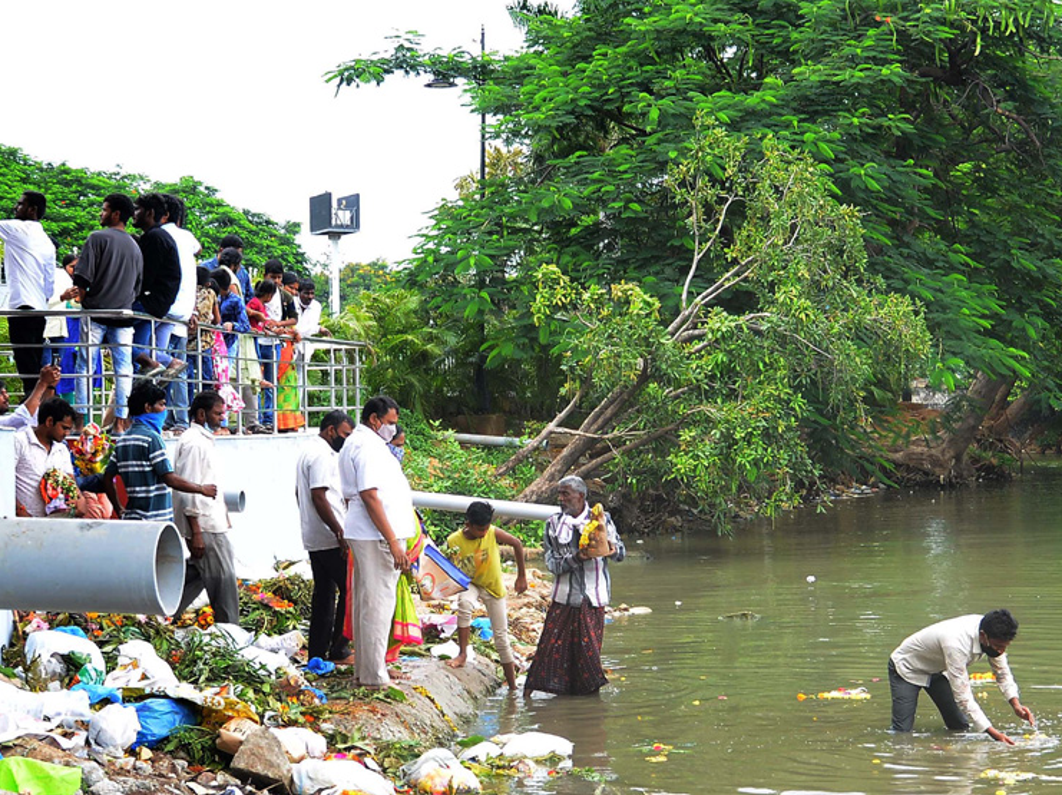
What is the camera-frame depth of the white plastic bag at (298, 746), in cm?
852.3
